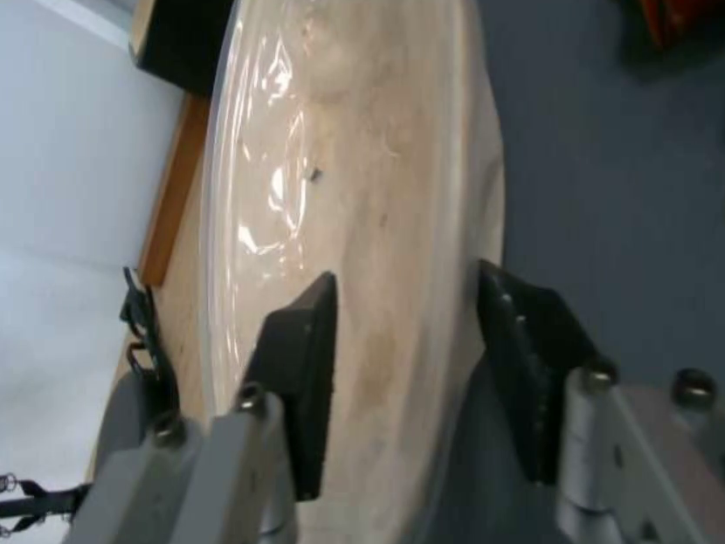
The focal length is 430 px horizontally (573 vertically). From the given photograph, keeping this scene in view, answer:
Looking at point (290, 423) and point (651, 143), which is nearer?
point (290, 423)

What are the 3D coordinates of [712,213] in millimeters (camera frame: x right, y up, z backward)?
(101, 13, -120)

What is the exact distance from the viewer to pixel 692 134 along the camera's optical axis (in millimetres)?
126

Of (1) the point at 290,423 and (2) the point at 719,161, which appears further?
(2) the point at 719,161

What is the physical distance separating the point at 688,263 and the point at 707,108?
35mm

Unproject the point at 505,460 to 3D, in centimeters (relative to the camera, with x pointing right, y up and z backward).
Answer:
(5.5, -5.5, -16.3)

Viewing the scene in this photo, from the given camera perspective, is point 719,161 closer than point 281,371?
No

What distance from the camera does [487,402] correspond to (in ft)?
0.566

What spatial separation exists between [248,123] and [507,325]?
0.143 m

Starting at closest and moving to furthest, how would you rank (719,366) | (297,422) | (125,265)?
(297,422) → (719,366) → (125,265)

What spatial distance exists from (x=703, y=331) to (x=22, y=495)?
1.609 feet

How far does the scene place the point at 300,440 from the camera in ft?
0.281

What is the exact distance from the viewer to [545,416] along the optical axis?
0.084 metres

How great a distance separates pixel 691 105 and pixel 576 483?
10.2 centimetres

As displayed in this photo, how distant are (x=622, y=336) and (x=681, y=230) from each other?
0.096 feet

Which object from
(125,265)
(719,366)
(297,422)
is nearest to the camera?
(297,422)

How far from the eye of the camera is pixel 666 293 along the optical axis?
12.6 cm

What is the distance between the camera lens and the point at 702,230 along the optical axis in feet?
0.397

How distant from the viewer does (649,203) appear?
0.132 meters

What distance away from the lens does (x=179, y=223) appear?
451mm

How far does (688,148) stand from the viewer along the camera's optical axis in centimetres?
12.6

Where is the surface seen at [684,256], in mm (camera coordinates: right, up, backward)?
(96, 4, -124)
